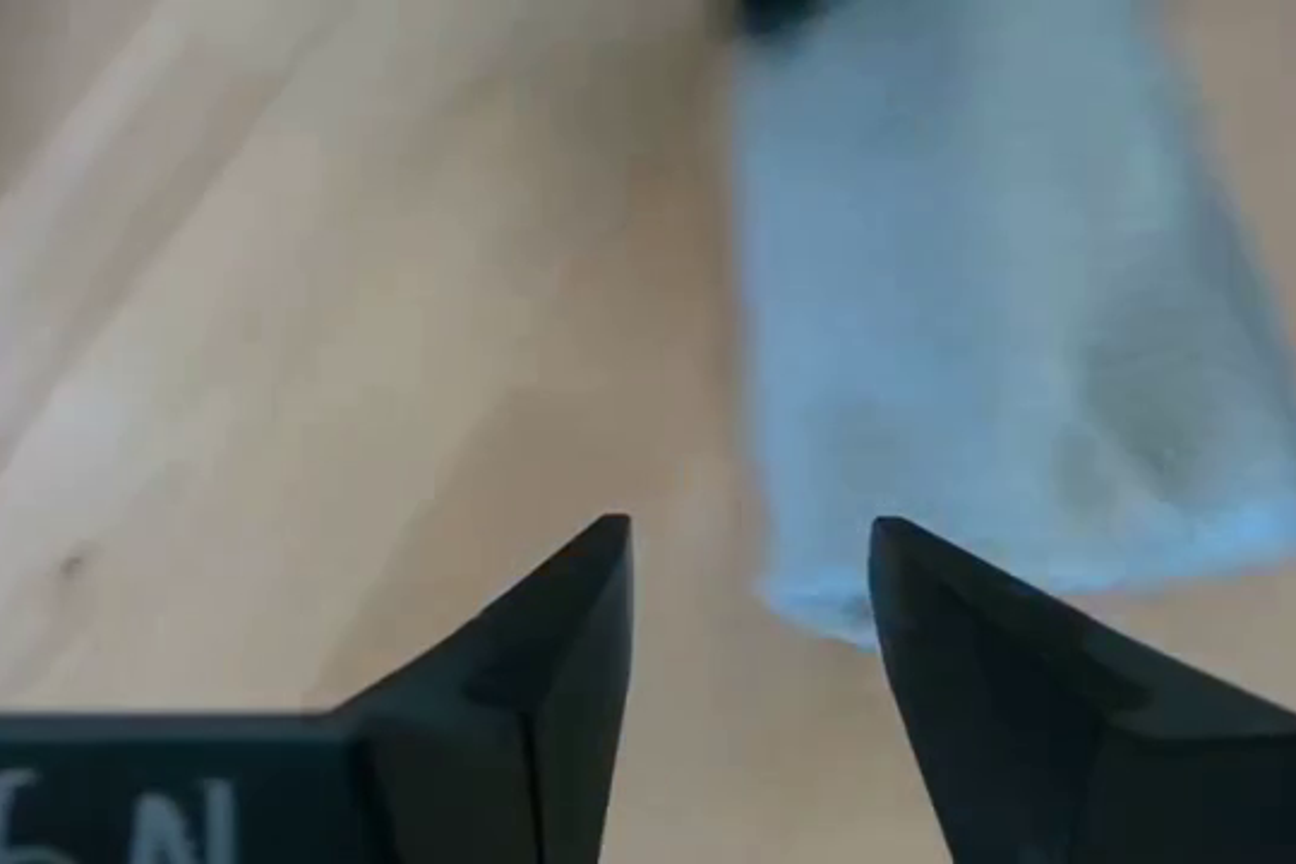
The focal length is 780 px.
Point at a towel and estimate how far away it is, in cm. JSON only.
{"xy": [1026, 387], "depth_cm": 18.3}
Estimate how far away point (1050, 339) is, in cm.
18.6
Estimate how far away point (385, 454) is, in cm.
18.3
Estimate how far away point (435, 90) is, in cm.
20.6
